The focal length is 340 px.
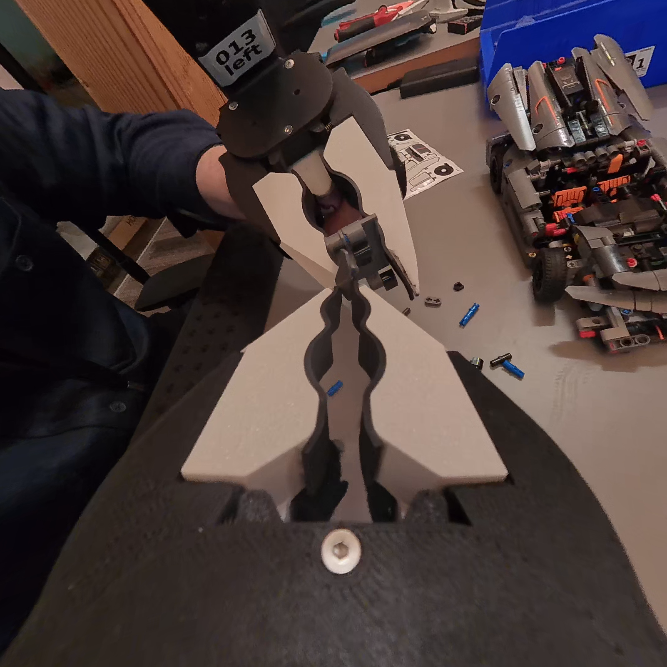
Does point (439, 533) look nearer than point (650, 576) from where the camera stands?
Yes

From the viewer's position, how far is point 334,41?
0.844m

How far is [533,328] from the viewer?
0.262 m

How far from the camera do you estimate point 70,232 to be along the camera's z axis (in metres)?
1.925

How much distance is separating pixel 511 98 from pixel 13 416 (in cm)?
49.9

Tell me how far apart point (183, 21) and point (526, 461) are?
206 mm

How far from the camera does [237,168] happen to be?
19.4 centimetres

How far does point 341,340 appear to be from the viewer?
321 mm

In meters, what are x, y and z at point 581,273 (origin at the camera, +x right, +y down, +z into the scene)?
(0.186, -0.046, 0.242)

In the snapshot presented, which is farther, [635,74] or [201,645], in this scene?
[635,74]

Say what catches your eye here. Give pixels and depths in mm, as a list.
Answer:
- grey connector (350, 249): 158 mm

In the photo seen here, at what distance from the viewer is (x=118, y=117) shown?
1.259 ft

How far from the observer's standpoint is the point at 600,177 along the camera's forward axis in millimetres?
274

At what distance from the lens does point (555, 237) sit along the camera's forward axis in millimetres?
273

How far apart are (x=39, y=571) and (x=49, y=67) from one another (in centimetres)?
316.3

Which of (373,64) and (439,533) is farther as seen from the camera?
(373,64)

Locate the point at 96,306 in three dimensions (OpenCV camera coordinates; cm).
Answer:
(-23.8, -2.9, 34.7)

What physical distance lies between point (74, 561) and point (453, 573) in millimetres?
57
